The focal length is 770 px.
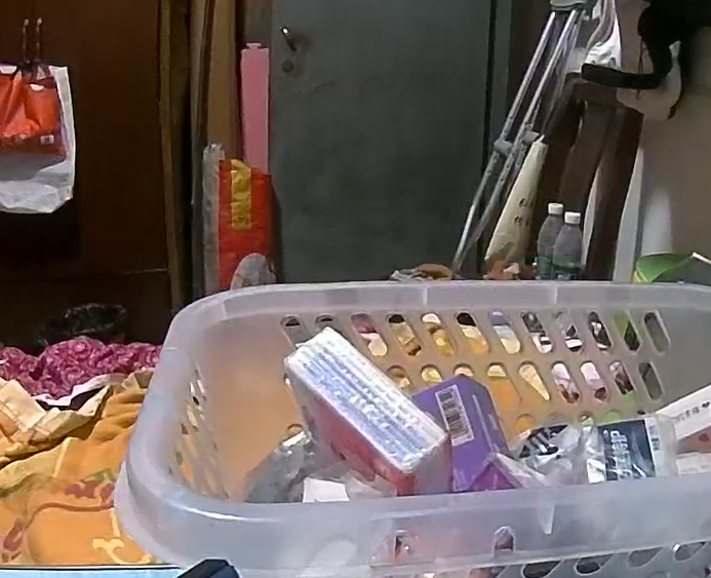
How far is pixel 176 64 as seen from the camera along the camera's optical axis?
90.66 inches

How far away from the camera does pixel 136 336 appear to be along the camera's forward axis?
2352 mm

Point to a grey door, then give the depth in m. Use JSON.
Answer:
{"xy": [378, 25], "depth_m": 2.481}

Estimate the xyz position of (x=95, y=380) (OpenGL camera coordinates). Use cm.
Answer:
(-39.3, -12.6, -109.9)

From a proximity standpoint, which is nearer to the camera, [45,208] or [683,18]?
[683,18]

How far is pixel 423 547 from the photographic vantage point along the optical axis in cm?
18.2

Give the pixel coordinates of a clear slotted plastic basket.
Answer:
[531,538]

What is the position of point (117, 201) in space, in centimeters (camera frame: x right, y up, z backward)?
(-72.0, 27.3, -222.0)

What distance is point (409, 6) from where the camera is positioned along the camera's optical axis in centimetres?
247.3

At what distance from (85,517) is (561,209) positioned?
115.5 cm

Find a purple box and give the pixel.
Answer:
(465, 425)

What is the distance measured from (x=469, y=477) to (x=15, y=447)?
88.4 centimetres

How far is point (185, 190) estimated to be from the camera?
7.884 ft

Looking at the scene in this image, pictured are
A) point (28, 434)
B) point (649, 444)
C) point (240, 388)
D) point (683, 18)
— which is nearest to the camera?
point (649, 444)

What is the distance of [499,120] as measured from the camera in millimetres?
2633

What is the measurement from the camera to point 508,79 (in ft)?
8.451

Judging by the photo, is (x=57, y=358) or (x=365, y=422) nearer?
(x=365, y=422)

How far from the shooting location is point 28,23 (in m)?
2.032

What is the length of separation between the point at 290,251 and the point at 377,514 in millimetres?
2492

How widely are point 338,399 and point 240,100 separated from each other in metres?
2.404
